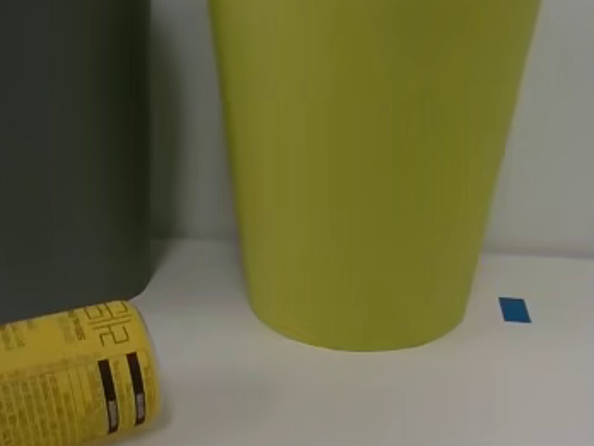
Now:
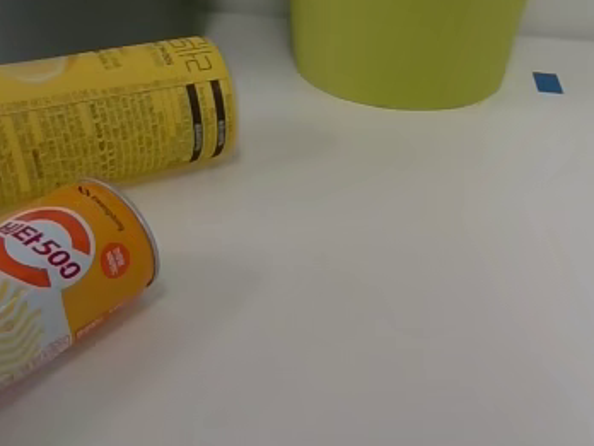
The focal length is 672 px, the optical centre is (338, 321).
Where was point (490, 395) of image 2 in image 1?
out of view
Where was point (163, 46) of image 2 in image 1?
[77, 317]
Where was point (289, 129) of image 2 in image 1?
[230, 381]
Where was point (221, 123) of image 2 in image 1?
[139, 397]
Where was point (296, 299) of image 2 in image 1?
out of view
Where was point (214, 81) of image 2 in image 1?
[131, 353]
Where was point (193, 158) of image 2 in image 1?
[111, 431]
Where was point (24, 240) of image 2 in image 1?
out of view
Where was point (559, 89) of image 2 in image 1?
[526, 317]
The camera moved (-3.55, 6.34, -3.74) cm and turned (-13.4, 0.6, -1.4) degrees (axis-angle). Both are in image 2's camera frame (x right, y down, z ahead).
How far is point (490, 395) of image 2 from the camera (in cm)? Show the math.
Match in image 1: out of view, so can't triangulate
Estimated depth ≈ 26.2 cm
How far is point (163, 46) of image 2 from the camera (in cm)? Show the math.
Match in image 1: (77, 317)
Lens distortion: small
Without the rotation = (77, 317) rotated by (13.4, -0.6, 1.4) degrees = (63, 150)
Parallax in y = 150 − 46 = 104 px
Pixels from centre = 150 − 321 = -171 px
Depth = (focal length × move down − pixels from centre × move ahead) ÷ parallax = (672 × 6.34 − (-171) × (-3.74)) ÷ 104 = (4260.48 − 639.54) ÷ 104 = 3620.94 ÷ 104 = 34.8 cm
